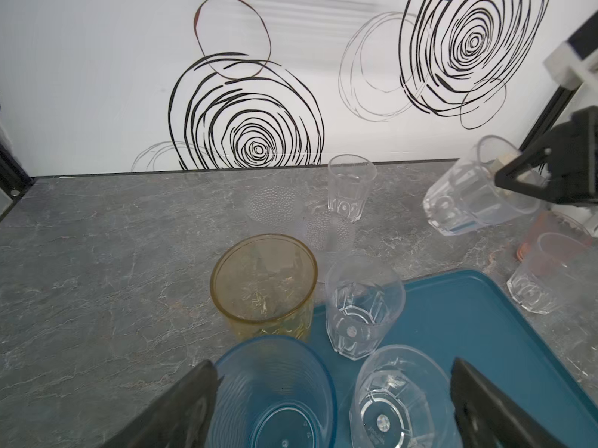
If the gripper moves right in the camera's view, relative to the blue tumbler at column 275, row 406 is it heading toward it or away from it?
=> away from it
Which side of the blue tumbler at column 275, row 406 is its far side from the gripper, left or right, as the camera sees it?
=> left
